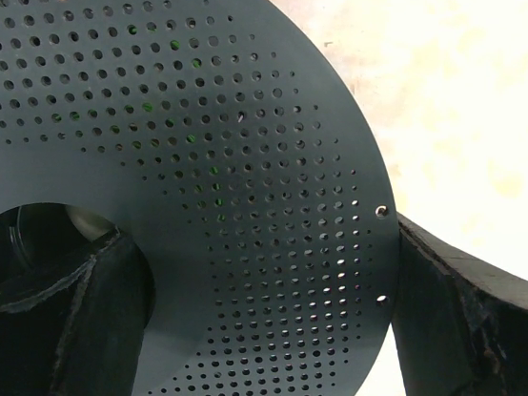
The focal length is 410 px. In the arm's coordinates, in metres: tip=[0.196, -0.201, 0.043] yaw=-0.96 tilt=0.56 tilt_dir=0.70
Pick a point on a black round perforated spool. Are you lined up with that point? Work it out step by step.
Black round perforated spool: pixel (145, 81)
Spot straight below the gripper: (269, 220)
Error right in the image ≈ -0.029 m
Error up in the image ≈ 0.052 m
Image right, in the arm's axes = (cos(yaw), sin(yaw)) = (cos(-0.96), sin(-0.96)) = (0.574, -0.819)
Image up, in the arm's axes = (-sin(yaw), cos(yaw)) = (0.819, 0.574)
Move = error right · image right + error up · image up = -0.029 · (0.574, -0.819) + 0.052 · (0.819, 0.574) = (0.026, 0.054) m
Target = tip + move = (0.196, -0.201) + (0.026, 0.054) = (0.222, -0.147) m
Length of the move = √(0.026² + 0.054²) = 0.060 m
Lined up (within 0.02 m)? 0.060 ≥ 0.02, so no
